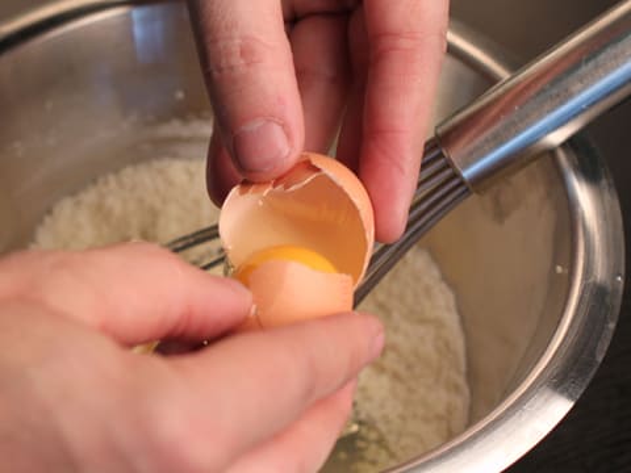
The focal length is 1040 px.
The camera depth at point (278, 340) is 244 millimetres.
When the egg yolk located at (283, 255) and point (1, 105) are compared by distance to the camera, the closer is the egg yolk located at (283, 255).
Point (607, 45) has a depth from the camera of 364 millimetres.
Measured point to point, point (1, 105) and the egg yolk located at (283, 255) are 207 millimetres apart.
Measured from the camera, point (19, 360) is 221 millimetres away.
A string stretched from point (278, 340) to point (607, 45) would measure 187 millimetres.
